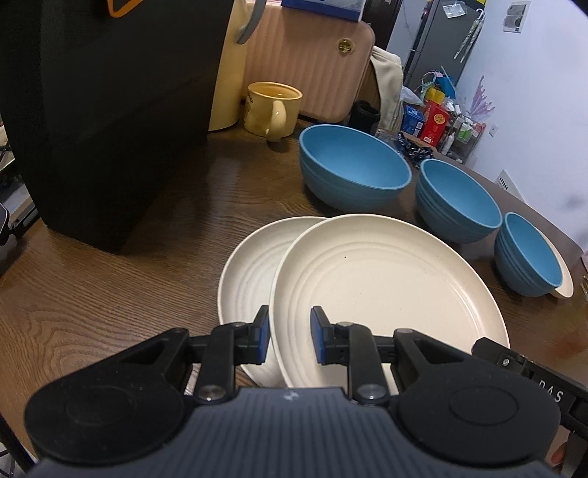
Is it the case that the table located at (128, 295) is closer to the camera than the ribbed suitcase located at (305, 62)? (yes/no)
Yes

How far does the glossy ceramic mug located at (272, 107) lie from the point of view of this shot (centimetres)? A rough figure will do.
41cm

Using depth, how far is the ribbed suitcase located at (305, 62) from the matt black paper bag located at (92, 111) (centimetres)? A rough figure will do.
42cm

which one closer to camera, the round cream ribbed plate located at (386, 291) or the blue bowls located at (352, 165)?
The round cream ribbed plate

Please report the distance between the lens and pixel (408, 336). Report lengths in centimetres. A rough figure will do.
9cm

Camera distance of the matt black paper bag located at (92, 111) (centimetres)? A rough figure will do.
15cm

Which is further into the scene, pixel (392, 68) or pixel (187, 195)?
Pixel (392, 68)

